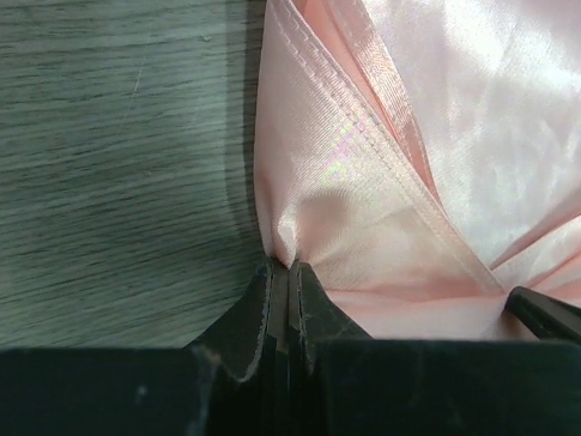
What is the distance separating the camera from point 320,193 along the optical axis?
14.7 cm

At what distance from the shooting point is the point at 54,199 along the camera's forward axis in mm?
119

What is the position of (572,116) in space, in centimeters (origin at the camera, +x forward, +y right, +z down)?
(19.7, 12.0, -4.3)

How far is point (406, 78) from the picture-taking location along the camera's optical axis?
6.12 inches

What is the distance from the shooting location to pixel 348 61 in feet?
0.468

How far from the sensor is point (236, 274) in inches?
5.90

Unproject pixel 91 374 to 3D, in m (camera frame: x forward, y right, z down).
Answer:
(0.033, -0.014, 0.011)

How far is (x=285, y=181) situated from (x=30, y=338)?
0.083 m

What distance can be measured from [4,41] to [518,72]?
16.8cm

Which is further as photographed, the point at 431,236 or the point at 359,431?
the point at 431,236

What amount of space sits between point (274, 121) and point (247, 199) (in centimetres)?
2.5

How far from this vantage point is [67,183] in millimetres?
119

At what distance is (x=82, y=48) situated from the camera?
0.111 m

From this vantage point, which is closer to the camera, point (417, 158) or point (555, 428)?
point (555, 428)

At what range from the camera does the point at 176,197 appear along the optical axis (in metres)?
0.133

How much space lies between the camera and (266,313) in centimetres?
9.8

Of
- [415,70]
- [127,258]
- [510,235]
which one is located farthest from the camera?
[510,235]

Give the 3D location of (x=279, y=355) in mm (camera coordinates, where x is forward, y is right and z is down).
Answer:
(78, -2, 23)

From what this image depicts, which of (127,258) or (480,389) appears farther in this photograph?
(127,258)

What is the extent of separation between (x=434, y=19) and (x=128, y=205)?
113 millimetres

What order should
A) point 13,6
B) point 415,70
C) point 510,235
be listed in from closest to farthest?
1. point 13,6
2. point 415,70
3. point 510,235

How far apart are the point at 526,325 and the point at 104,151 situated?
0.170 meters
